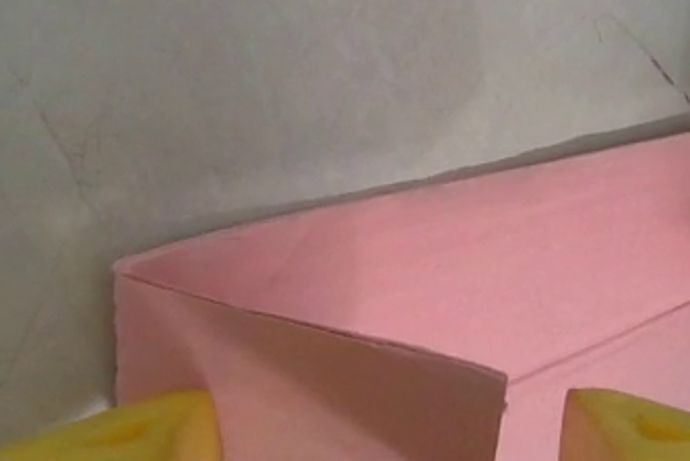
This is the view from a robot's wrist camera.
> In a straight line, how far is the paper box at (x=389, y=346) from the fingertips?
1.4 cm.
